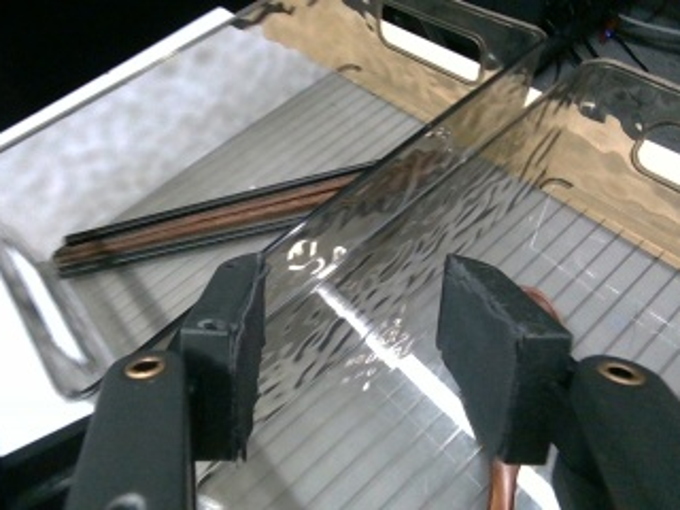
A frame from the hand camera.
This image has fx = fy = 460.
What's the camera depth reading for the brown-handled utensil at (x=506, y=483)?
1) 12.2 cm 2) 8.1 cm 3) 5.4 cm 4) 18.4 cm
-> 4) 18.4 cm
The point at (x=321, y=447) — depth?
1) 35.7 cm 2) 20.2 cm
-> 2) 20.2 cm
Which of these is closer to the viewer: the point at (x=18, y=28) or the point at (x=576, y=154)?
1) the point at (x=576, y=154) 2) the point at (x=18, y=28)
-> 1) the point at (x=576, y=154)
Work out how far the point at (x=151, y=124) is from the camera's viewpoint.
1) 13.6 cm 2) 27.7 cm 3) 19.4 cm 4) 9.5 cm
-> 2) 27.7 cm
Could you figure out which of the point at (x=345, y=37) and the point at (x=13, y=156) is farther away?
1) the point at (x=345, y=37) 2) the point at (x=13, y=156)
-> 1) the point at (x=345, y=37)
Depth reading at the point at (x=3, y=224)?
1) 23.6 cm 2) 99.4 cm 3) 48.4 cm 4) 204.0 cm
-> 1) 23.6 cm
